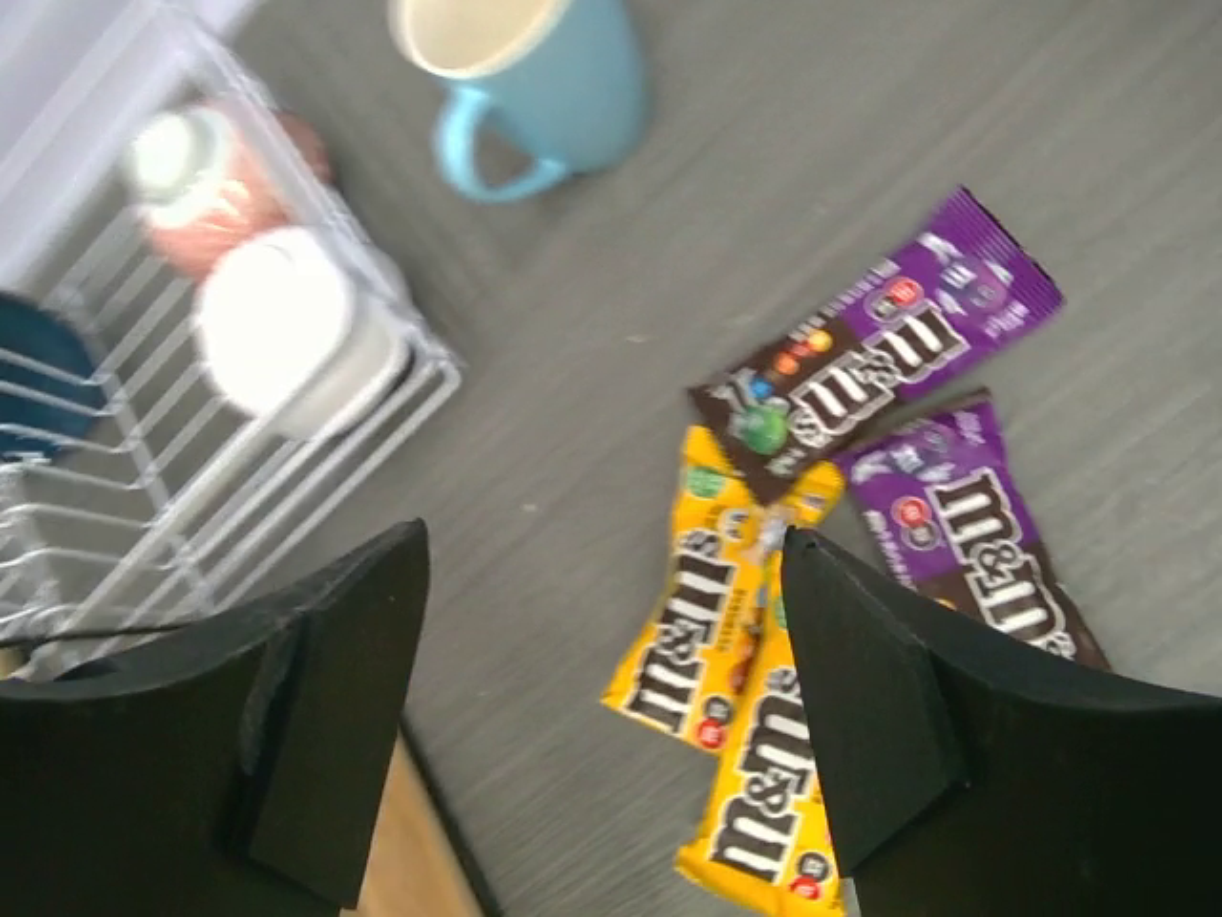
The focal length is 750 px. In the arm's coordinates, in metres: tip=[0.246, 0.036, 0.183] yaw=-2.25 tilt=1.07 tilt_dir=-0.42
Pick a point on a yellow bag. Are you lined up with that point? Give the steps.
Yellow bag: at (680, 677)
Going straight down, the gripper lands at: (786, 557)
Gap right in the picture ≈ -0.038 m
Gap up in the picture ≈ -0.047 m
Picture right, in the arm's axes = (cos(yaw), sin(yaw)) = (cos(-2.25), sin(-2.25)) = (-0.628, -0.778)
Picture up, in the arm's axes = (-sin(yaw), cos(yaw)) = (0.778, -0.628)
Move = gap right × picture right + gap up × picture up = -0.038 × (-0.628, -0.778) + (-0.047) × (0.778, -0.628) = (-0.013, 0.059) m
Goal = tip + move = (0.246, 0.036) + (-0.013, 0.059) = (0.233, 0.095) m
Distance to move = √((-0.013)² + 0.059²) = 0.060 m
Lined up (within 0.02 m)? 0.060 ≥ 0.02, so no
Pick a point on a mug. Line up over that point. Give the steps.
Mug: at (545, 71)
Going straight down, the gripper lands at: (786, 557)
Gap right in the picture ≈ -0.069 m
Gap up in the picture ≈ 0.183 m
Picture right, in the arm's axes = (cos(yaw), sin(yaw)) = (cos(-2.25), sin(-2.25)) = (-0.628, -0.778)
Picture up, in the arm's axes = (-sin(yaw), cos(yaw)) = (0.778, -0.628)
Move = gap right × picture right + gap up × picture up = -0.069 × (-0.628, -0.778) + 0.183 × (0.778, -0.628) = (0.186, -0.061) m
Goal = tip + move = (0.246, 0.036) + (0.186, -0.061) = (0.432, -0.025) m
Distance to move = √(0.186² + (-0.061)²) = 0.196 m
Already lined up (within 0.02 m)? 0.196 ≥ 0.02, so no
